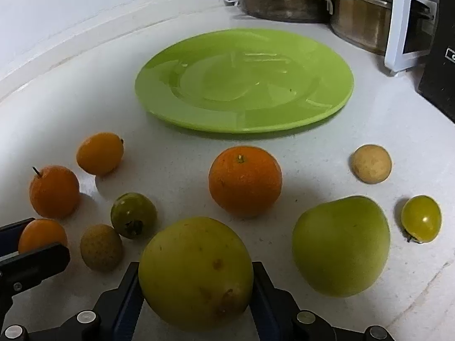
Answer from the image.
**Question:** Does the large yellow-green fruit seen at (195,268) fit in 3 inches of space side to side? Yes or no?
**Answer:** Yes

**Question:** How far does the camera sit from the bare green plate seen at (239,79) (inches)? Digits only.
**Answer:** 9.3

